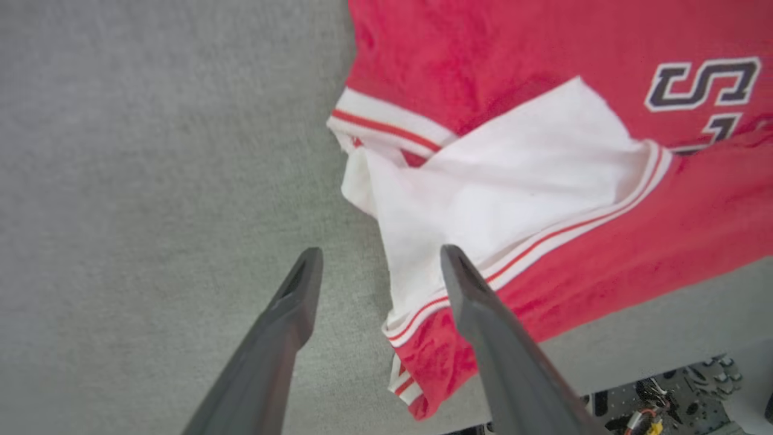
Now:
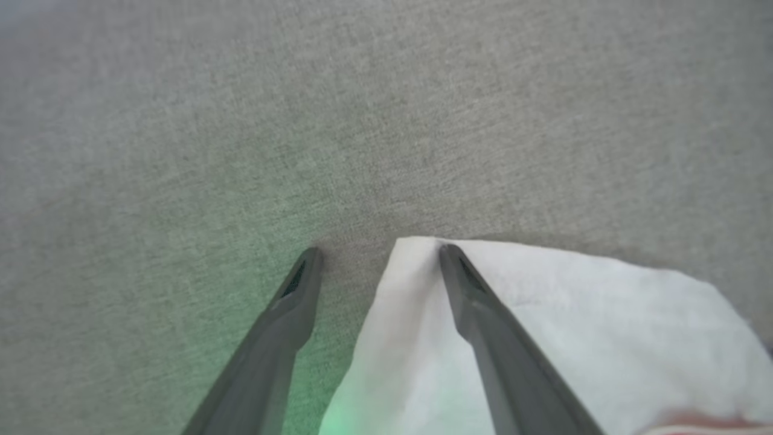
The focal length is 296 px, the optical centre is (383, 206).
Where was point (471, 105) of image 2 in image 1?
out of view
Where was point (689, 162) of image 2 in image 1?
out of view
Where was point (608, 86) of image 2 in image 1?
out of view
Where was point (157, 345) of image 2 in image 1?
out of view
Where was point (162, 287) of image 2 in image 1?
out of view
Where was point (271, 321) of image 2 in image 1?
on the gripper
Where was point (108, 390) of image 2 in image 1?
out of view
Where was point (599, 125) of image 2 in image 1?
out of view
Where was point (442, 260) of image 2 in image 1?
on the gripper
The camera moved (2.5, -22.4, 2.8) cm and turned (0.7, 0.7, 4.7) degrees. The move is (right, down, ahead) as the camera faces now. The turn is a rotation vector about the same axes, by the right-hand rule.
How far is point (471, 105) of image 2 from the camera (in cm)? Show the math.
Match in image 1: out of view, so can't triangulate
Depth ~ 10.2 cm
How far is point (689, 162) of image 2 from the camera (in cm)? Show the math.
Match in image 1: out of view, so can't triangulate
Depth ~ 10.5 cm
